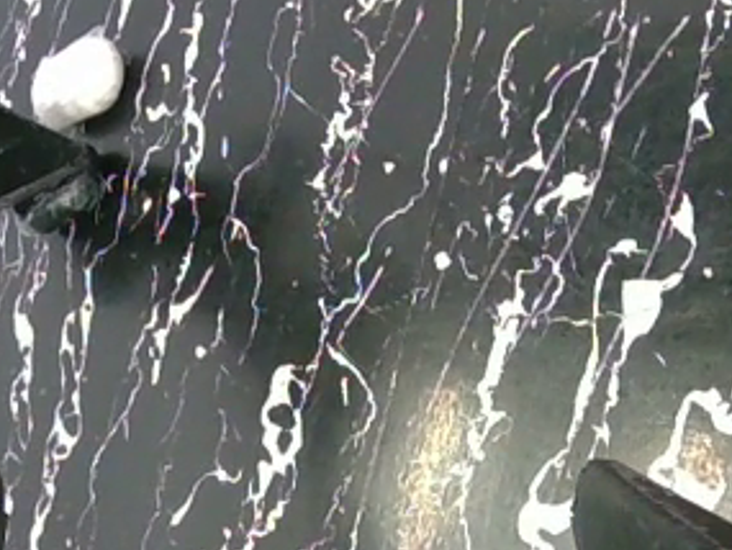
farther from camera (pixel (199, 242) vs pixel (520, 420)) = pixel (199, 242)
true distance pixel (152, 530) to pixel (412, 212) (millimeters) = 195
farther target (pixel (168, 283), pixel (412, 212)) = pixel (168, 283)
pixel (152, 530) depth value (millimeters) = 455
